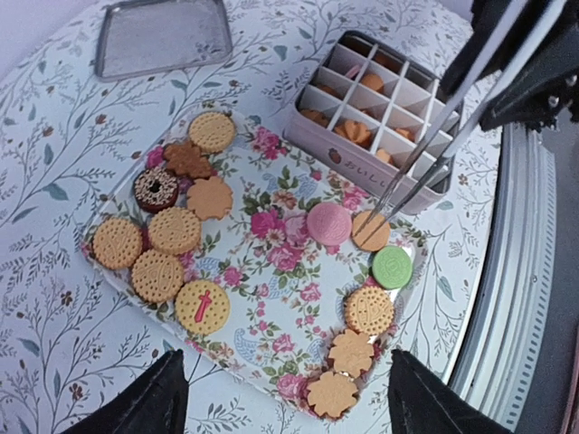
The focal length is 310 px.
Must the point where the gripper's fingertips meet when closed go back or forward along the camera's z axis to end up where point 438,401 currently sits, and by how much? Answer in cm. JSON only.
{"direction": "back", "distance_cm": 3.4}

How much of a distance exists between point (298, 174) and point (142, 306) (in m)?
0.197

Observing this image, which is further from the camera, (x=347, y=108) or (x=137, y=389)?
(x=347, y=108)

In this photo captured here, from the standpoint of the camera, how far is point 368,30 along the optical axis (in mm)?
435

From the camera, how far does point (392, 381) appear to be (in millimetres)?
89

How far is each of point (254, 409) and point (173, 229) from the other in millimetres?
177

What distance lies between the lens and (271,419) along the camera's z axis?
23.5cm

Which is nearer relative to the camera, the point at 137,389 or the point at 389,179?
the point at 137,389

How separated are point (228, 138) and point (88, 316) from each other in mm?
223

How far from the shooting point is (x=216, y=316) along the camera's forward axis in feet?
0.817

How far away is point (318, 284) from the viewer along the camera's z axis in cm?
28.1

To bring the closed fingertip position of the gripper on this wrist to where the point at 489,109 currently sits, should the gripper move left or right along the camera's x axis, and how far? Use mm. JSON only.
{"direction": "right", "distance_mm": 93}

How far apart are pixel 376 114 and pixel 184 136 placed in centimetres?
21.7

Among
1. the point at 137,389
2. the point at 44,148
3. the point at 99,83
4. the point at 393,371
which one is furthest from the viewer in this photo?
the point at 99,83

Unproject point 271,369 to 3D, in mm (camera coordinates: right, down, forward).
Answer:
(-13, 138, 249)

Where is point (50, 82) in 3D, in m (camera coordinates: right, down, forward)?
(-0.322, -0.177, 0.308)

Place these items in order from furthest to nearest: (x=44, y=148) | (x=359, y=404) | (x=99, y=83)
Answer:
(x=99, y=83) → (x=44, y=148) → (x=359, y=404)

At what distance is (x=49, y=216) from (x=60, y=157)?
0.070 metres

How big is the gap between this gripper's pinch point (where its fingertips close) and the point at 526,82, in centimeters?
15.8

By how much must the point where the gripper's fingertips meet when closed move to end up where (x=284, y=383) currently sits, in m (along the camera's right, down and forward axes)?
(-0.002, 0.100, 0.152)

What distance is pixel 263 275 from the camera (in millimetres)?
275

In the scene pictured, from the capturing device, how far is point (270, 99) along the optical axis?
0.348 metres

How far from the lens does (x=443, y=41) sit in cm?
47.6

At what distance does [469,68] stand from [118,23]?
46.8 cm

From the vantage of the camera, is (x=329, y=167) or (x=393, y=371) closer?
(x=393, y=371)

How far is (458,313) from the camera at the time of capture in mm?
298

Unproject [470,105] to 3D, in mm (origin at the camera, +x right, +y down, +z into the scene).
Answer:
(299, -175, 419)
